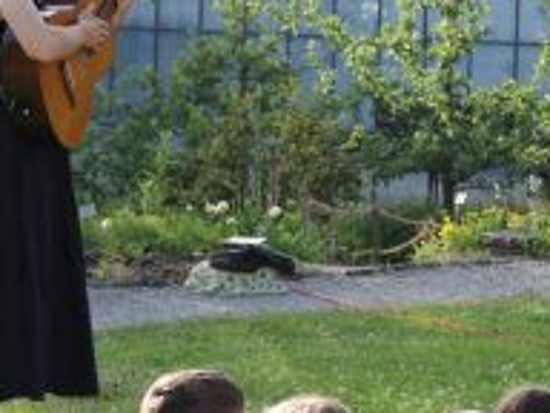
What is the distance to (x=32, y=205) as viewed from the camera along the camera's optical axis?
862cm

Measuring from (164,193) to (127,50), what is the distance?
1006 cm

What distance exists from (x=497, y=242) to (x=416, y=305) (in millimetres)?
2902

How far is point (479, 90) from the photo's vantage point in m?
20.5

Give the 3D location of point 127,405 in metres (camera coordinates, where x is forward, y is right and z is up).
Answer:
(10.42, -0.54, -0.73)

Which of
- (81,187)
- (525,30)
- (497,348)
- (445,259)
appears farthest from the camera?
(525,30)

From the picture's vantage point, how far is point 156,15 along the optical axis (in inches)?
1093

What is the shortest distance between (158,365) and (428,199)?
8.26m

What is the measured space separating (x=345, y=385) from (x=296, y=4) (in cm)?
1021

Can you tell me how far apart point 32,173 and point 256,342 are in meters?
3.97

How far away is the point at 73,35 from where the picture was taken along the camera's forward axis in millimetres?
8405

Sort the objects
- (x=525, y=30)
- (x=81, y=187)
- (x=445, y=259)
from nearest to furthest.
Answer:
(x=445, y=259), (x=81, y=187), (x=525, y=30)

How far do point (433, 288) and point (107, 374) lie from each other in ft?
13.5

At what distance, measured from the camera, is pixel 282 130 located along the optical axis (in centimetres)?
1867

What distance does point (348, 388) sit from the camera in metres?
11.1

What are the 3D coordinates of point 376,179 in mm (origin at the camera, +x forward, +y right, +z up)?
(19636, 711, 190)

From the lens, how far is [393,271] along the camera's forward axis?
1596 cm

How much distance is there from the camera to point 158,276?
49.5 feet

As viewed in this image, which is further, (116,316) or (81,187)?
(81,187)

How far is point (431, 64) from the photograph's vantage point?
21588 mm

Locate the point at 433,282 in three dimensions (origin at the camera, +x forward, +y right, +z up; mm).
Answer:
(15418, 873, -419)

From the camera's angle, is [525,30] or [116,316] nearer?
[116,316]
